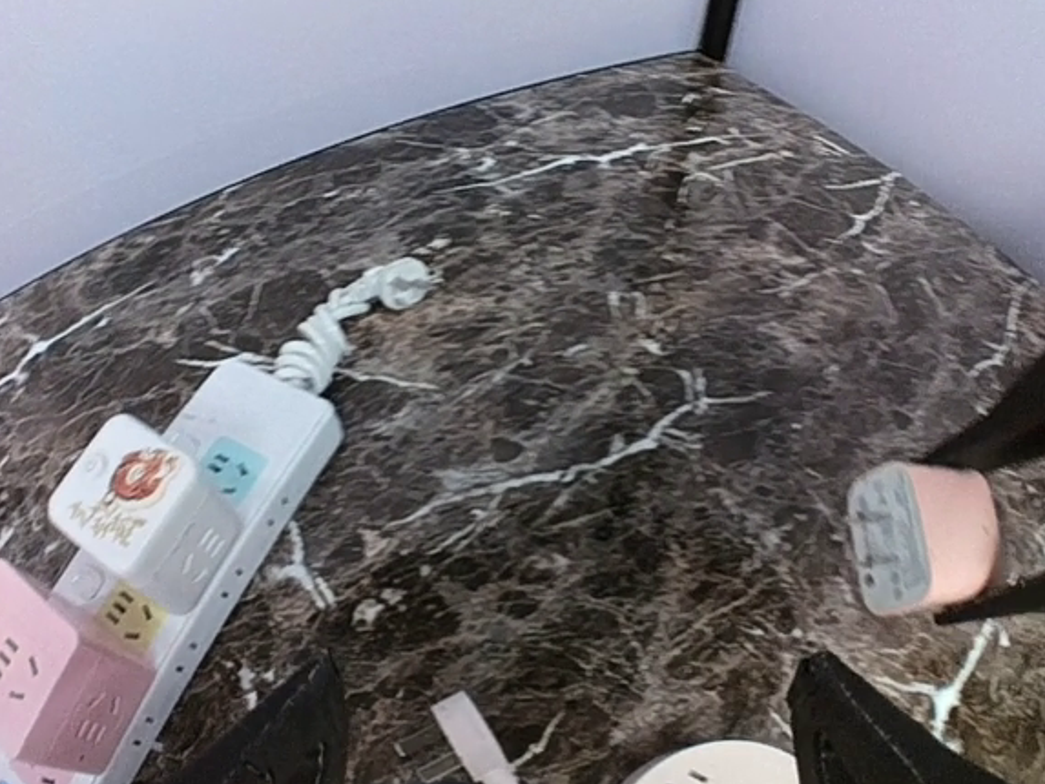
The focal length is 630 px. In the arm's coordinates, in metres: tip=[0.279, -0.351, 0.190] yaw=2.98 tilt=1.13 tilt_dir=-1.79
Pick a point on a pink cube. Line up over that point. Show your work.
Pink cube: pixel (70, 690)
Where the gripper would land: (532, 767)
Gap right in the image: about -0.168 m
Gap up in the image: about -0.006 m, after correcting for the viewing angle (in raw pixels, the point is above the landing spot)
Image right, in the arm's axes = (cos(yaw), sin(yaw)) = (cos(2.98), sin(2.98)) = (-0.987, 0.161)
Image up, in the arm's axes = (-sin(yaw), cos(yaw)) = (-0.161, -0.987)
Move = gap right * image right + gap up * image up = -0.168 * (-0.987, 0.161) + (-0.006) * (-0.161, -0.987) = (0.167, -0.021) m
New position = tip + move = (0.279, -0.351) + (0.167, -0.021) = (0.446, -0.372) m
Length of the move = sqrt(0.167^2 + (-0.021)^2) = 0.168 m
Lined up already (within 0.02 m)? 0.168 >= 0.02, so no
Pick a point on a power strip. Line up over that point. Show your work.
Power strip: pixel (247, 418)
Where the gripper would land: (532, 767)
Gap right in the image: about -0.149 m
Gap up in the image: about 0.149 m
Image right, in the arm's axes = (cos(yaw), sin(yaw)) = (cos(2.98), sin(2.98)) = (-0.987, 0.161)
Image up, in the arm's axes = (-sin(yaw), cos(yaw)) = (-0.161, -0.987)
Move = gap right * image right + gap up * image up = -0.149 * (-0.987, 0.161) + 0.149 * (-0.161, -0.987) = (0.123, -0.171) m
New position = tip + move = (0.279, -0.351) + (0.123, -0.171) = (0.402, -0.522) m
Length of the move = sqrt(0.123^2 + (-0.171)^2) = 0.211 m
Lined up already (within 0.02 m)? 0.211 >= 0.02, so no
